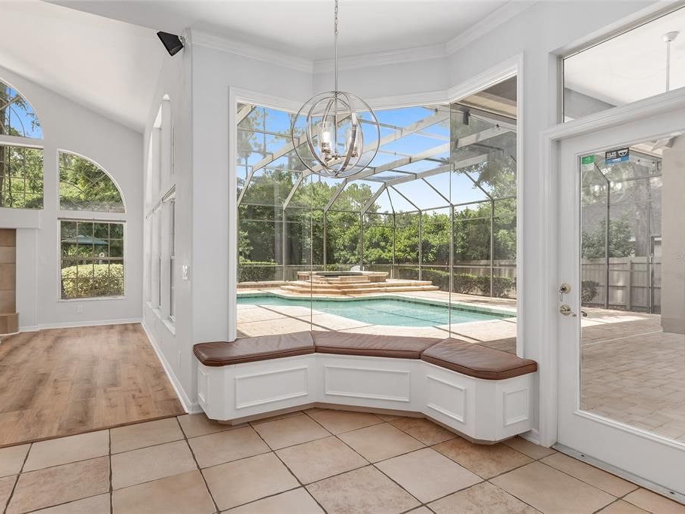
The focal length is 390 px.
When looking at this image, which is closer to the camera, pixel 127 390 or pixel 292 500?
pixel 292 500

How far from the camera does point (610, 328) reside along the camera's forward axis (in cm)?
247

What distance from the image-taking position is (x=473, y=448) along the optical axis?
2.63 m

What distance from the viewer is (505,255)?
119 inches

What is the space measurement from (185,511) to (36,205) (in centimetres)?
702

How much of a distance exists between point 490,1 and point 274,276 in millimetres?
2735

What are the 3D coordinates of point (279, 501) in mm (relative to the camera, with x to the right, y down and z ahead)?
(-330, 1286, 2051)

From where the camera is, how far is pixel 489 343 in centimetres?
317

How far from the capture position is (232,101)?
3.32 m

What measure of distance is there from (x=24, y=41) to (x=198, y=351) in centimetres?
526

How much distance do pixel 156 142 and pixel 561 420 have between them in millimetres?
5576

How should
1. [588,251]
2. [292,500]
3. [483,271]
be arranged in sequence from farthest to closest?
[483,271]
[588,251]
[292,500]

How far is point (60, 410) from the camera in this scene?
3248 mm

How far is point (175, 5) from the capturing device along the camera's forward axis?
9.34ft

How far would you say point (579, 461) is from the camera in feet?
8.16

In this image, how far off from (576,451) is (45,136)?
8.65 m

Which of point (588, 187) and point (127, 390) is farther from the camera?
point (127, 390)

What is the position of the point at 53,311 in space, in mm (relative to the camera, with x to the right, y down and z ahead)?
(-5201, 982, 6910)

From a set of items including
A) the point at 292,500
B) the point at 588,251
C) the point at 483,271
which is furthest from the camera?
the point at 483,271

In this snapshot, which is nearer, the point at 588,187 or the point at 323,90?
the point at 588,187

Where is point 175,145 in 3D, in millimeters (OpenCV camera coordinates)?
(-1653, -1103, 3846)

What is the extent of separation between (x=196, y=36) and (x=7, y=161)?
576cm

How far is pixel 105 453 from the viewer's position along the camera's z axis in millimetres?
2556
